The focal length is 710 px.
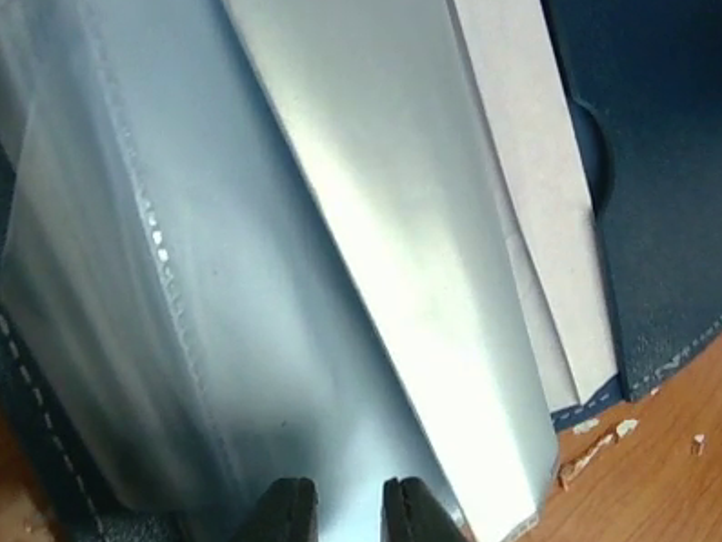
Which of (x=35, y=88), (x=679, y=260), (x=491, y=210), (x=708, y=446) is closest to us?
(x=35, y=88)

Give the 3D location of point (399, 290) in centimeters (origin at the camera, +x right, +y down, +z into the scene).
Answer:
(0.5, 0.3, 9.7)

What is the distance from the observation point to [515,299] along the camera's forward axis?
0.382ft

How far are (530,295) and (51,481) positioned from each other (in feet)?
0.263

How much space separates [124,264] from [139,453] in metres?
0.023

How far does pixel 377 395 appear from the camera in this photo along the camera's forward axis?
0.323 feet

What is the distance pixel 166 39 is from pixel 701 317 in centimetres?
12.5

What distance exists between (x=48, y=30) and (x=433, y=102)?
0.052 metres

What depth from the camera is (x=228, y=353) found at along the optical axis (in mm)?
83

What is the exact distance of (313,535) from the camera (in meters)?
0.082

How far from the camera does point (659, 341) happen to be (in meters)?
0.142

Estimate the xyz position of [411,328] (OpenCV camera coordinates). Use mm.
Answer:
(7, 8, 100)

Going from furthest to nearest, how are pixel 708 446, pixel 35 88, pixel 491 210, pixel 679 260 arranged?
pixel 708 446
pixel 679 260
pixel 491 210
pixel 35 88

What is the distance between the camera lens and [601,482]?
167 millimetres

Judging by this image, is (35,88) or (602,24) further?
(602,24)

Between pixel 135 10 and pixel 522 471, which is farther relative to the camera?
pixel 522 471

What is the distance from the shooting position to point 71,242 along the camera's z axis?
7.3 cm

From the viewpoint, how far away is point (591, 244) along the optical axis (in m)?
0.130

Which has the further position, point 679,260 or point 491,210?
point 679,260

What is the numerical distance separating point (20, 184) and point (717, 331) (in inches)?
5.56

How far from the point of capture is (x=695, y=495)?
0.662 ft

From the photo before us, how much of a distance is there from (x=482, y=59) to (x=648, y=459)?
0.121 metres

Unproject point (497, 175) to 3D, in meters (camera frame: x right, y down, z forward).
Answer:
(0.022, -0.015, 0.115)
